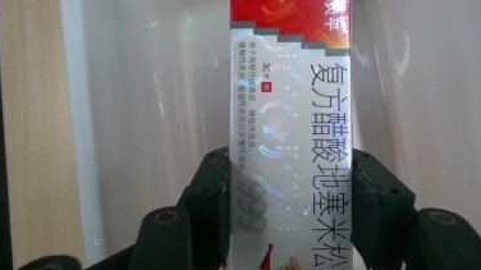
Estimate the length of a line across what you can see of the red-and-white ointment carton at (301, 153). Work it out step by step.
Physical size ≈ 3.9 cm
Opposite edges: (229, 153), (351, 153)
Apparent size = 351 - 229 = 122 px
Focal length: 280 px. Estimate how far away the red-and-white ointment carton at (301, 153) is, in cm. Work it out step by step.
Distance = focal length * physical size / apparent size = 280 * 3.9 / 122 = 9.0 cm
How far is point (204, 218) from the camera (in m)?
0.073
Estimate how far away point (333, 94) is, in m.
0.090
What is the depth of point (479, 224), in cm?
21.9
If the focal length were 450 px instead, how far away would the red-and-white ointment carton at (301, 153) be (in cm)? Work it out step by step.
Distance = focal length * physical size / apparent size = 450 * 3.9 / 122 = 14.4 cm
